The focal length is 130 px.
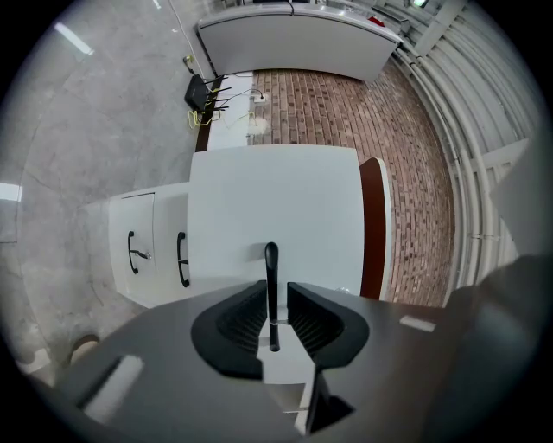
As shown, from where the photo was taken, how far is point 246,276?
0.128 meters

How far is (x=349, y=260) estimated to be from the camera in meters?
0.126

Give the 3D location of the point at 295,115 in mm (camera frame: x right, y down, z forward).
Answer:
(140, -777, 812)

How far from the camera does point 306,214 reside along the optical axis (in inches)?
5.01

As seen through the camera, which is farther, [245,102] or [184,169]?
[245,102]

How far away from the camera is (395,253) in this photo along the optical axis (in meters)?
0.755

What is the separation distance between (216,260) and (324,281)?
117 mm

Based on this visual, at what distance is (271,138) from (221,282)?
36.58 inches

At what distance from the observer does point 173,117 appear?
0.498 meters

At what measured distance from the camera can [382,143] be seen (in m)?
0.788

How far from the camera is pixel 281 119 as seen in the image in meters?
0.813

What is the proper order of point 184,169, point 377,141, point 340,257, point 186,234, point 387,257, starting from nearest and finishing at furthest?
point 340,257
point 387,257
point 186,234
point 184,169
point 377,141

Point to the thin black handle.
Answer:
(271,285)

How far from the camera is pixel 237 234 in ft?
0.421

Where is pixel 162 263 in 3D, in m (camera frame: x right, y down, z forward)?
(-0.268, 0.102, 0.240)

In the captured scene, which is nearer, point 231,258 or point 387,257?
point 231,258

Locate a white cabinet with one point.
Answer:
(155, 252)

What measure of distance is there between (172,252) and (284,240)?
0.889 feet

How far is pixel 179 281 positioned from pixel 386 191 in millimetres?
443
